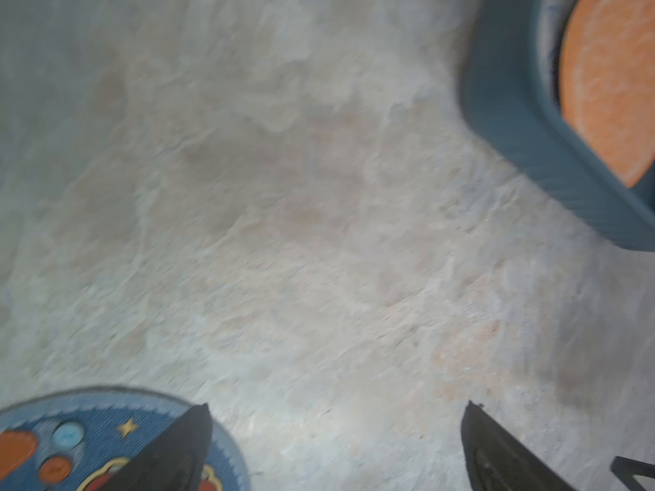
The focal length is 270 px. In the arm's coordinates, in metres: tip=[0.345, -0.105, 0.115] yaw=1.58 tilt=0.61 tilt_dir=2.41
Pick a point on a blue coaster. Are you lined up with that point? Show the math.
Blue coaster: at (39, 438)
Going straight down, the gripper lands at: (277, 328)
Offset right in the image: about -0.119 m
Offset up in the image: about -0.038 m
Image right, in the arm's axes = (cos(yaw), sin(yaw)) = (cos(1.58), sin(1.58)) = (-0.009, 1.000)
Image up, in the arm's axes = (-sin(yaw), cos(yaw)) = (-1.000, -0.009)
Move = offset right * image right + offset up * image up = -0.119 * (-0.009, 1.000) + (-0.038) * (-1.000, -0.009) = (0.039, -0.119) m
Goal = tip + move = (0.345, -0.105) + (0.039, -0.119) = (0.384, -0.224) m
Distance to move = sqrt(0.039^2 + (-0.119)^2) = 0.125 m
Lined up (within 0.02 m)? 0.125 >= 0.02, so no
